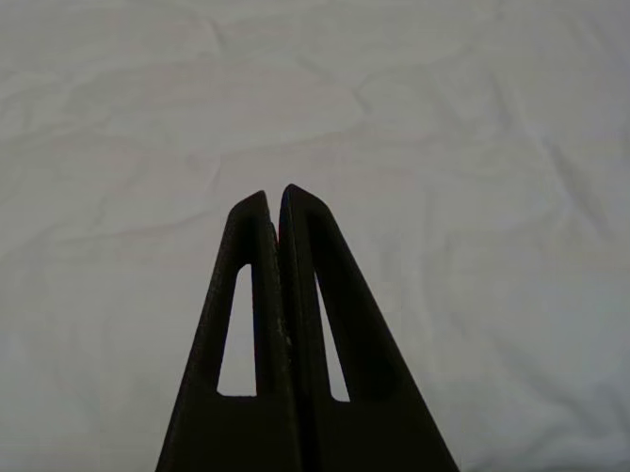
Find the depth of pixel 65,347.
38.3 centimeters
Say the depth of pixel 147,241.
45.4 centimeters
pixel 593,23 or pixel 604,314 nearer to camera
pixel 604,314
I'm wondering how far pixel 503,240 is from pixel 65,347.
32.9 centimeters
